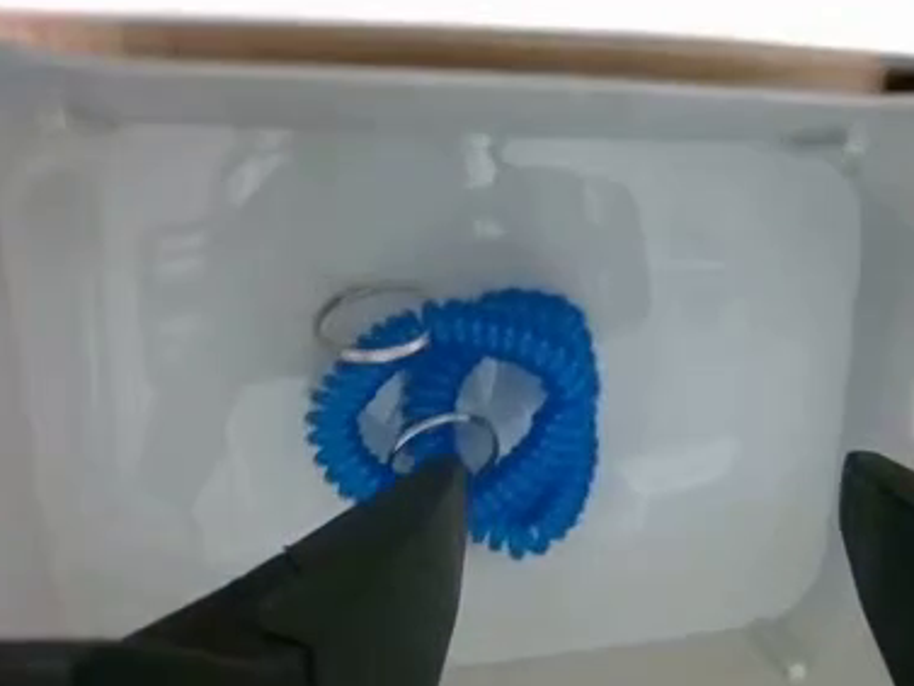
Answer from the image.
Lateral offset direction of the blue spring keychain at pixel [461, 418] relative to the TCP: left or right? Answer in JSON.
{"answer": "left"}
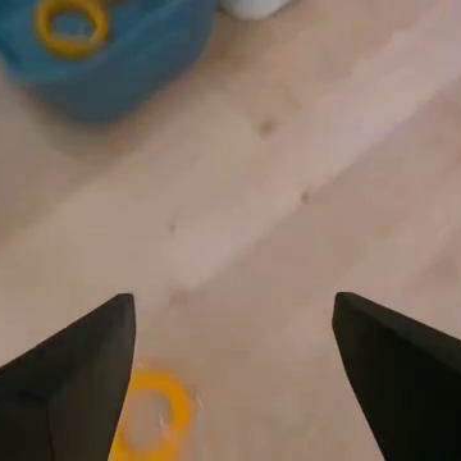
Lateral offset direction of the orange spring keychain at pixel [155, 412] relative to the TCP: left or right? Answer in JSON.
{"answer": "left"}
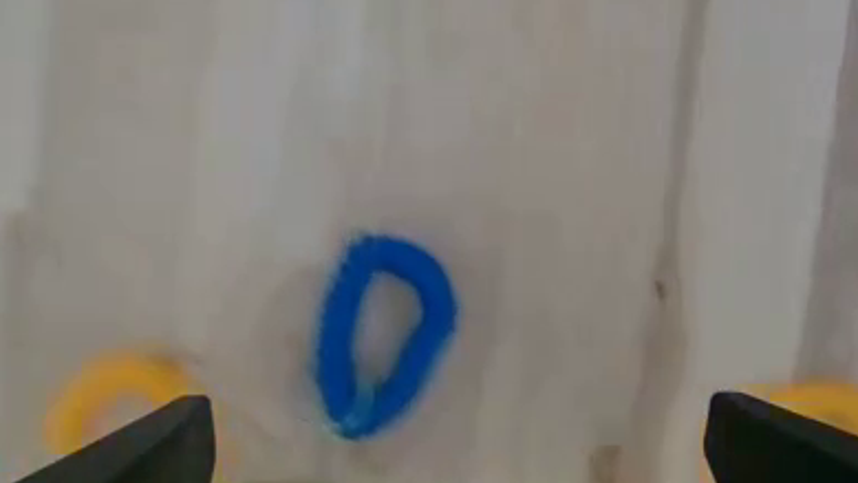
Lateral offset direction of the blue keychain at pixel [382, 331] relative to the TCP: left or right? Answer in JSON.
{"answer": "left"}
